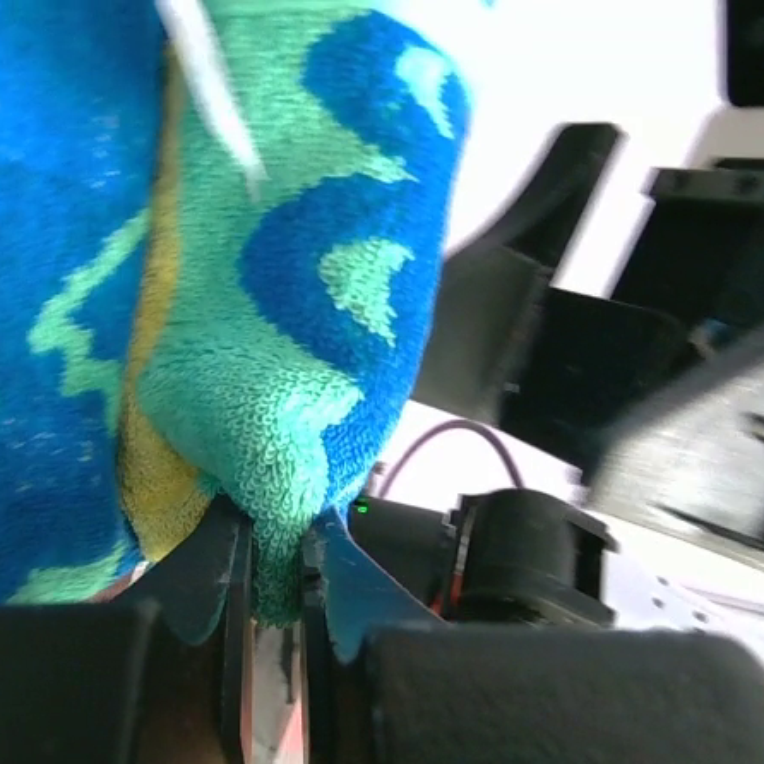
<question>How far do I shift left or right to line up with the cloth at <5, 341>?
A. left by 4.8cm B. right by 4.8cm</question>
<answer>A.</answer>
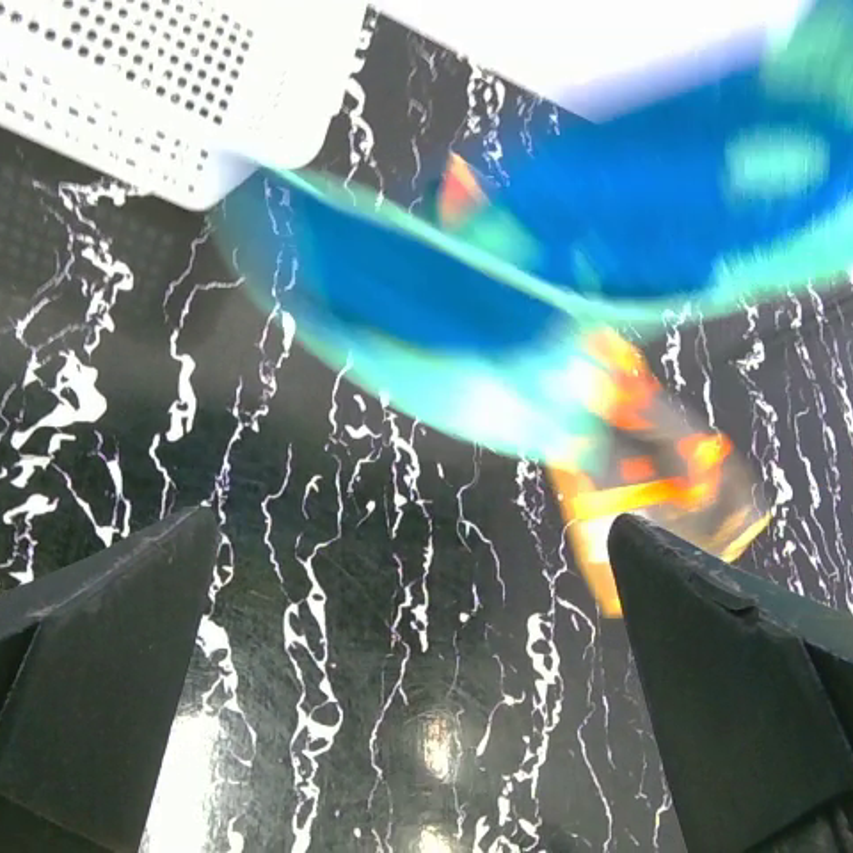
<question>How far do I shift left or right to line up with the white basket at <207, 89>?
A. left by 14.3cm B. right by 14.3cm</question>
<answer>A.</answer>
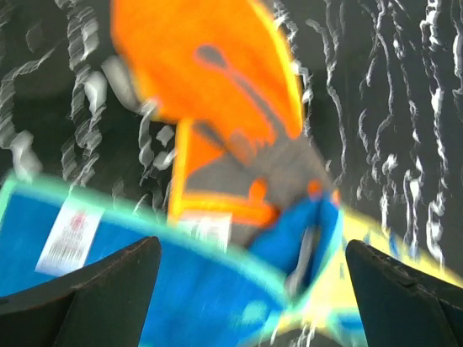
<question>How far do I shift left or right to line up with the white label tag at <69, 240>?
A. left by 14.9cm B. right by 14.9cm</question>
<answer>A.</answer>
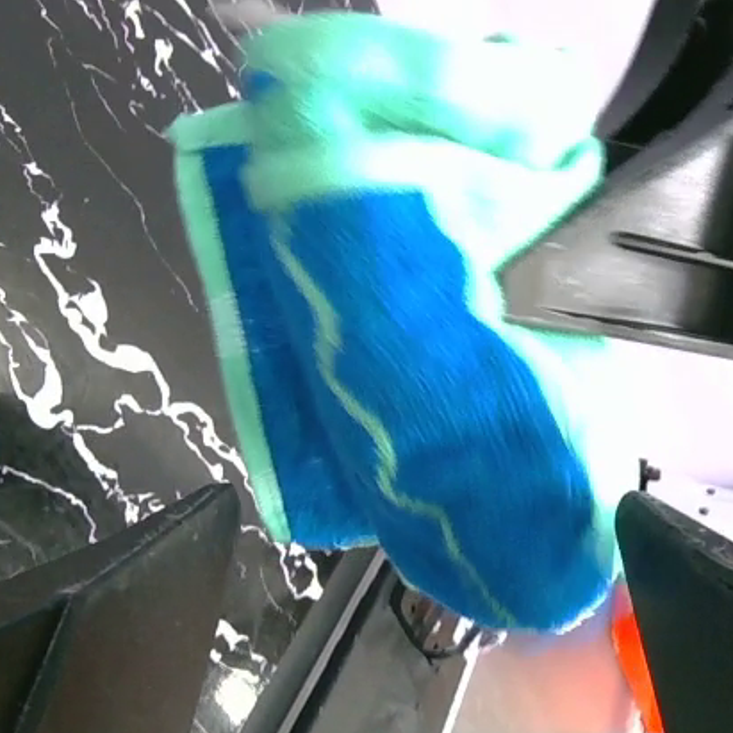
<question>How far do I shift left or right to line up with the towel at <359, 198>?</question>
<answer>Left by 1.2cm</answer>
